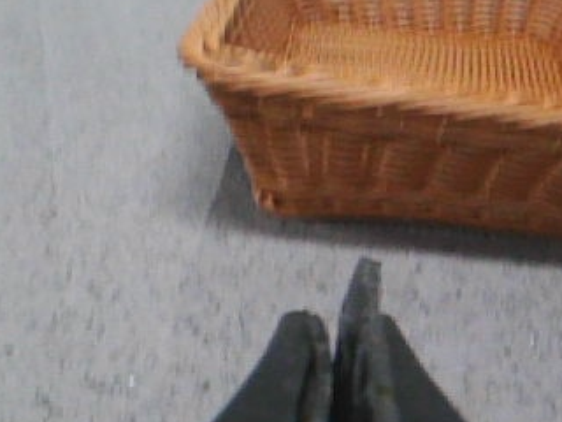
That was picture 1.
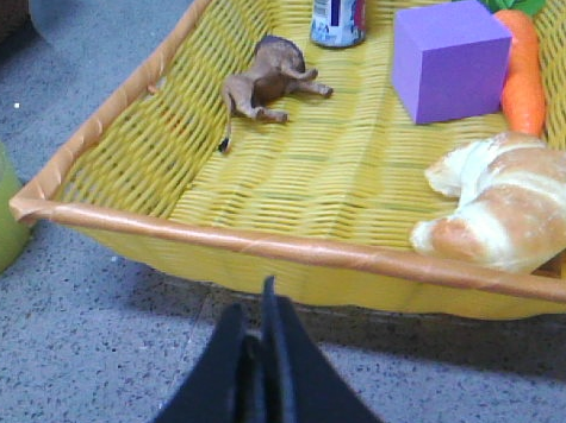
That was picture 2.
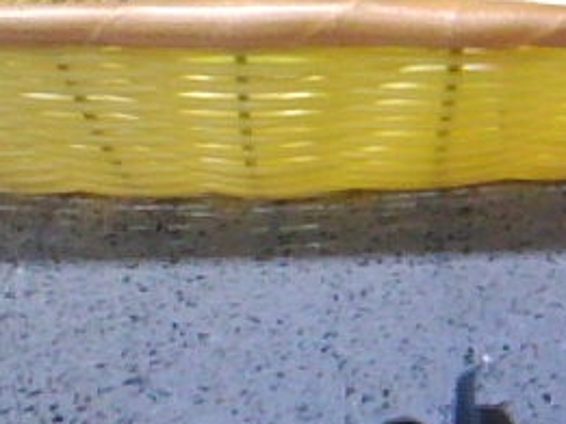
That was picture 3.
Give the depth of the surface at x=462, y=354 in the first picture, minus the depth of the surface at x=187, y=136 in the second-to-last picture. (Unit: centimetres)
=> -11.3 centimetres
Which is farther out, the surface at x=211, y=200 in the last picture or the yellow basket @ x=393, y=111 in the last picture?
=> the surface at x=211, y=200 in the last picture
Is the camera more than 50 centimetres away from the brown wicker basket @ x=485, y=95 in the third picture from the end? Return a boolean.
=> false
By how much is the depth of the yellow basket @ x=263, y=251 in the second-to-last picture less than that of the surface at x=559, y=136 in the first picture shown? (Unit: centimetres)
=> 5.3 centimetres
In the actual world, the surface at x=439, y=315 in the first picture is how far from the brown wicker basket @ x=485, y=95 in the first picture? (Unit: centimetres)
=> 7.7 centimetres
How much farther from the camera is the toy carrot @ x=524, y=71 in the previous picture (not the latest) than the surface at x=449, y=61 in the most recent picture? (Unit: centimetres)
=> 17.6 centimetres
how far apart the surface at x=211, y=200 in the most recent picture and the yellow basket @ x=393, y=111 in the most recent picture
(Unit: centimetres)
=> 6.3 centimetres
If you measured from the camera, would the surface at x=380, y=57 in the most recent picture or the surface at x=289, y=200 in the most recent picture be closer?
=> the surface at x=380, y=57 in the most recent picture
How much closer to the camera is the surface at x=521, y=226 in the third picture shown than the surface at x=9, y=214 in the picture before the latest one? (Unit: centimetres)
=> 6.3 centimetres
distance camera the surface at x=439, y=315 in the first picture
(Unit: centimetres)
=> 29.0 centimetres
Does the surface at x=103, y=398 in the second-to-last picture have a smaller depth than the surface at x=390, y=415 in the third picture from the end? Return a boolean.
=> false
